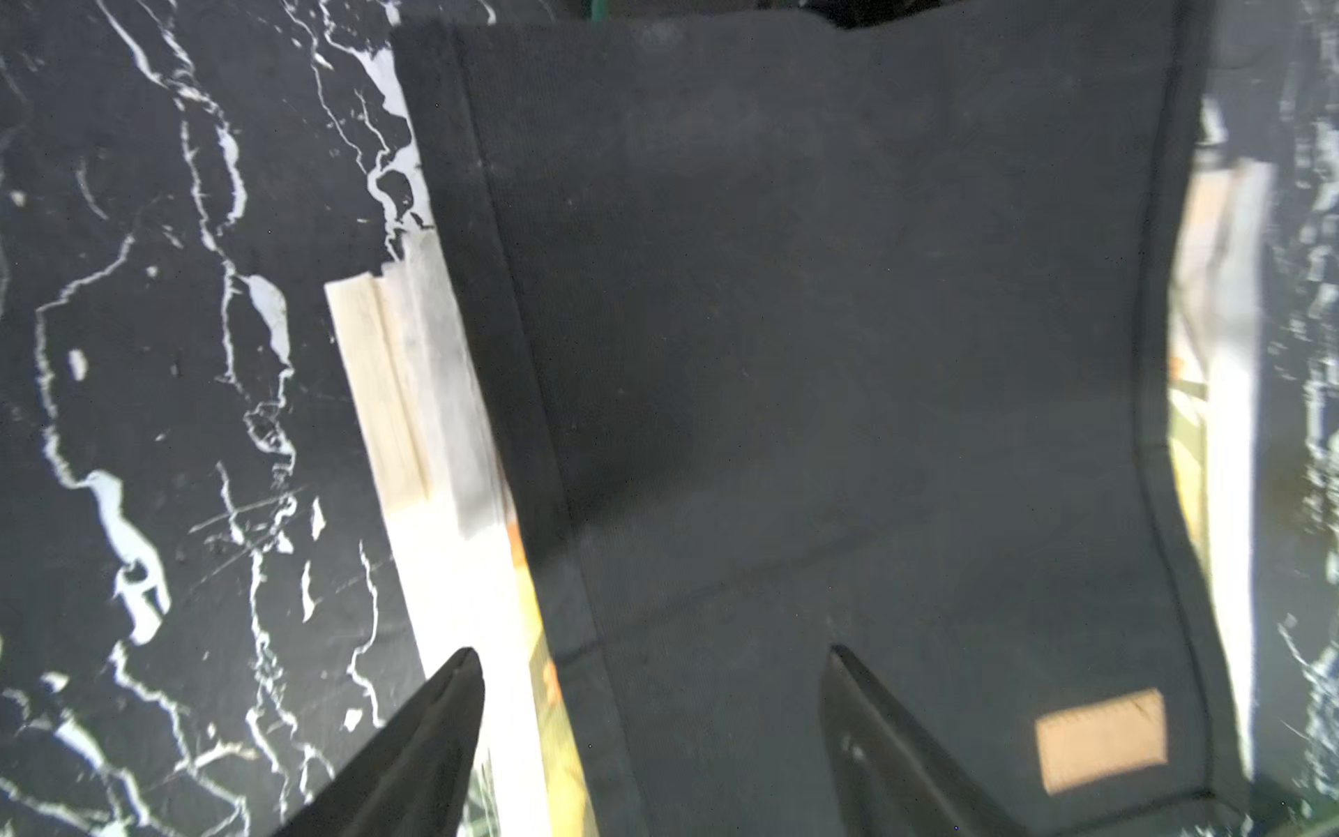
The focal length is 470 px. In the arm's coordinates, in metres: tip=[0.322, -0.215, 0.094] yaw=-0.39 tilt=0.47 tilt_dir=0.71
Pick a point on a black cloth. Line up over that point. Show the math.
Black cloth: pixel (806, 248)
Spot straight below the gripper: (606, 542)
Error right in the picture ≈ 0.057 m
Error up in the picture ≈ 0.094 m
Picture right, in the arm's axes = (cos(yaw), sin(yaw)) = (cos(-0.39), sin(-0.39)) = (0.925, -0.380)
Picture up, in the arm's axes = (-sin(yaw), cos(yaw)) = (0.380, 0.925)
Move = error right × picture right + error up × picture up = 0.057 × (0.925, -0.380) + 0.094 × (0.380, 0.925) = (0.088, 0.065) m
New position = tip + move = (0.322, -0.215) + (0.088, 0.065) = (0.410, -0.150) m
Distance to move = √(0.088² + 0.065²) = 0.109 m
Lined up before the move (within 0.02 m)? 0.109 ≥ 0.02, so no
